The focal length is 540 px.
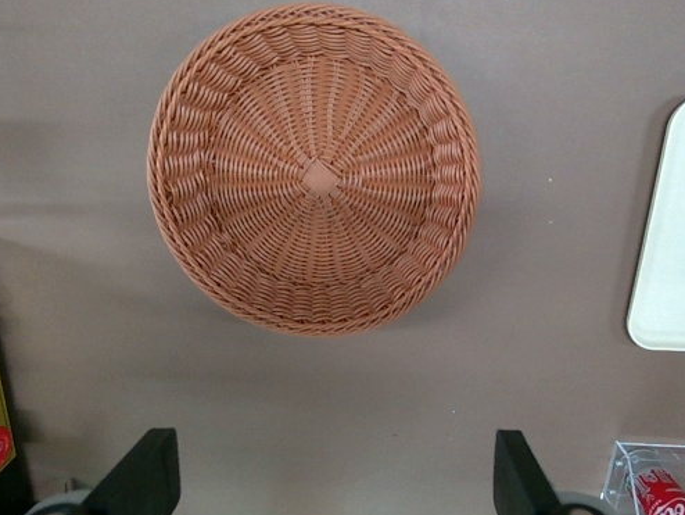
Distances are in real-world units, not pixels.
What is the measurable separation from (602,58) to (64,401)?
0.669 metres

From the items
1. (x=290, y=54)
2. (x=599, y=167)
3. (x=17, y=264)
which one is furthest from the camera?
(x=17, y=264)

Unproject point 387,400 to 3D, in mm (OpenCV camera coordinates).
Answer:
(51, 161, 603)

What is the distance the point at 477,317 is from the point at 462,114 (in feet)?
0.730

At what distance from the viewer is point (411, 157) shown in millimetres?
512

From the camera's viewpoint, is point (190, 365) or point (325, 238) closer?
point (325, 238)

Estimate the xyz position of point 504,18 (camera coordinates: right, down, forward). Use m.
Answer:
(0.148, -0.218, 0.484)

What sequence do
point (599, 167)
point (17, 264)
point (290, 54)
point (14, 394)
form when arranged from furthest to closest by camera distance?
point (14, 394) > point (17, 264) > point (599, 167) > point (290, 54)

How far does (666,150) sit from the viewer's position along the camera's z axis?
50.4 cm

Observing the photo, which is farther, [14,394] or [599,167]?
[14,394]

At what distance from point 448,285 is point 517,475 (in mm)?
448

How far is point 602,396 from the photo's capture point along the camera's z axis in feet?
1.926

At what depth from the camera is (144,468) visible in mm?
130

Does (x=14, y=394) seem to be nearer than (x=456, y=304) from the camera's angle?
No

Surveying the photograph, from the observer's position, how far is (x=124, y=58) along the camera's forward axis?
51.4cm

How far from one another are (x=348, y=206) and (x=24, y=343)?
38.5 cm

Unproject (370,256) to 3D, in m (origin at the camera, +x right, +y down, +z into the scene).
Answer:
(0.029, -0.001, 0.539)

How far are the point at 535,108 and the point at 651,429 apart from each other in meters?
0.395

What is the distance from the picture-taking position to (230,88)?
49.6 centimetres

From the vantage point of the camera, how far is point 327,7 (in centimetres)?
43.9

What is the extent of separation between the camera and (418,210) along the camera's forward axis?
20.60 inches

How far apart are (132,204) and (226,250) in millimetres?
108

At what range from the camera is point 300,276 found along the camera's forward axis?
1.799ft
